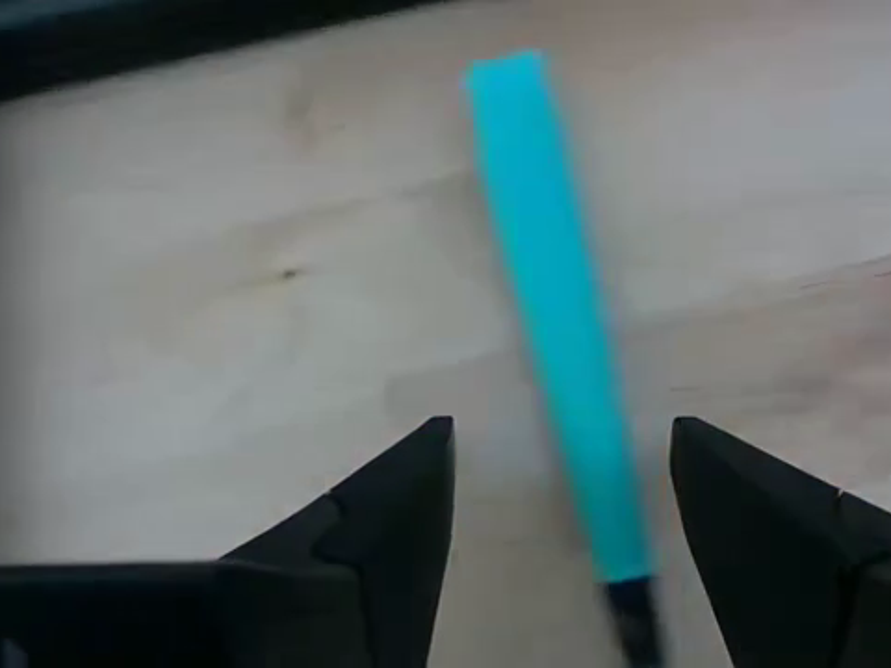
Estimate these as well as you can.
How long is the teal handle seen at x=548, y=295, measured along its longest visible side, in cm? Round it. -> Roughly 11 cm at its longest.
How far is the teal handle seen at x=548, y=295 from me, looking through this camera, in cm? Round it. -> I'd say 12 cm.
